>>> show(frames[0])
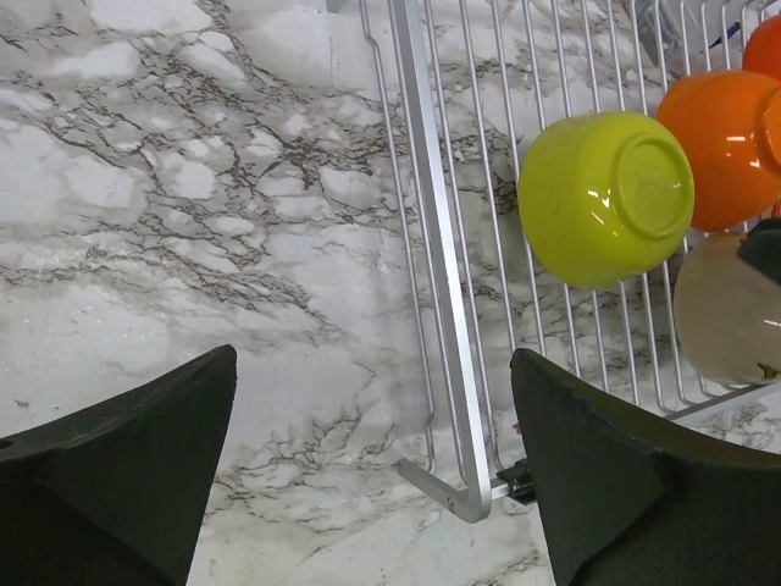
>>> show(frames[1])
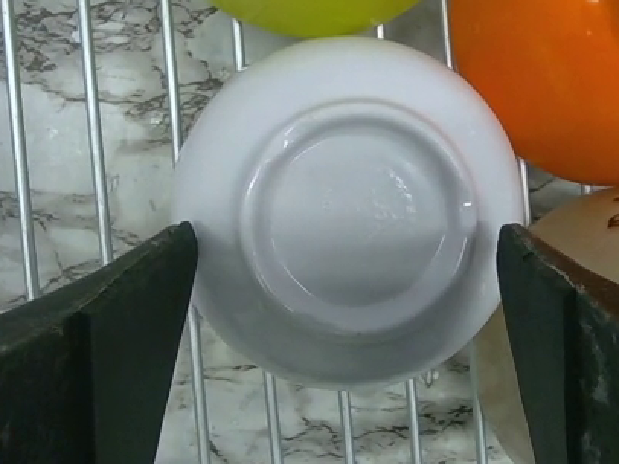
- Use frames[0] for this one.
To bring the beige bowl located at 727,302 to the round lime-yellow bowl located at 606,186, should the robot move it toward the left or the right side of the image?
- Left.
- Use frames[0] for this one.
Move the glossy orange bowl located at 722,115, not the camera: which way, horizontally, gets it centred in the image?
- Left.
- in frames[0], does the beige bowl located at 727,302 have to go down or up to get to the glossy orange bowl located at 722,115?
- Up.
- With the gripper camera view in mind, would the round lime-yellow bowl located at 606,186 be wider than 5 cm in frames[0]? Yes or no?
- Yes.
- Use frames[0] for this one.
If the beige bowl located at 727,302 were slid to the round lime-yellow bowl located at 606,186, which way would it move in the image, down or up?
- Up.
